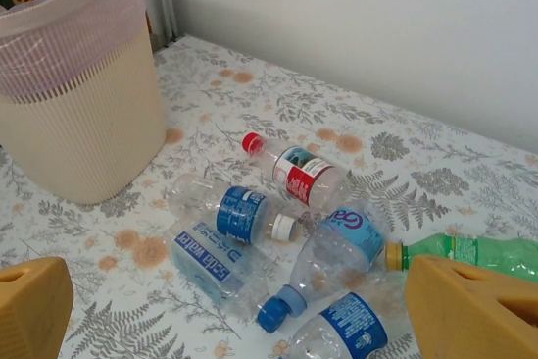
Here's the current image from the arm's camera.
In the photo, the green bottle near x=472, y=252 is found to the right of the gripper.
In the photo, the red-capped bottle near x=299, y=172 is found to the right of the gripper.
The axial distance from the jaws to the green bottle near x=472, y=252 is 9.2 inches.
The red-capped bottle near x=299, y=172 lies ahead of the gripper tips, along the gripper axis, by 14.0 inches.
